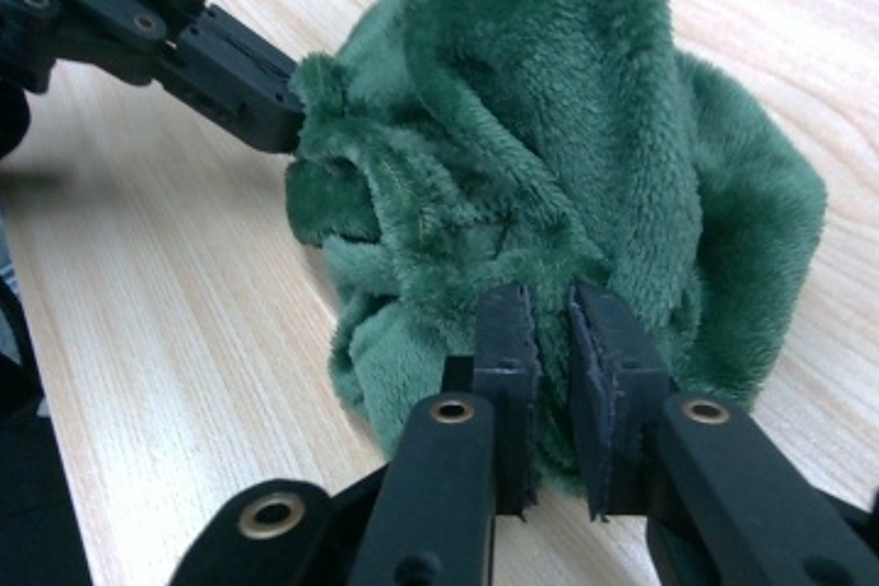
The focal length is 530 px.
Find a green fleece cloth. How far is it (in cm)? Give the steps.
Position in the image: (533, 152)
Endpoints: (301, 241), (816, 241)
Apparent span = 816 − 301 = 515 px
Actual span ≈ 13.7 cm
Depth = focal length × actual span ÷ apparent span = 530 × 13.7 ÷ 515 = 14.1 cm
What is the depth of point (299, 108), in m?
0.160
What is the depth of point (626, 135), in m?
0.123
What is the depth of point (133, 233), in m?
0.206
